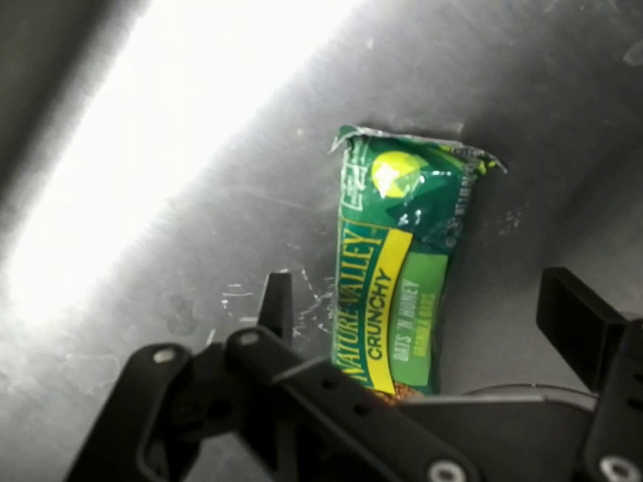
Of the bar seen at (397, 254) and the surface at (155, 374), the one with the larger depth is the bar seen at (397, 254).
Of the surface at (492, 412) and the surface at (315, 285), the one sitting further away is the surface at (315, 285).
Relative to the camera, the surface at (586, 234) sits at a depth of 0.163 metres.
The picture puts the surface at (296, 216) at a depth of 0.185 metres.
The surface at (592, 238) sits 0.163 metres from the camera.
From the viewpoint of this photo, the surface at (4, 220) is 0.215 metres away.
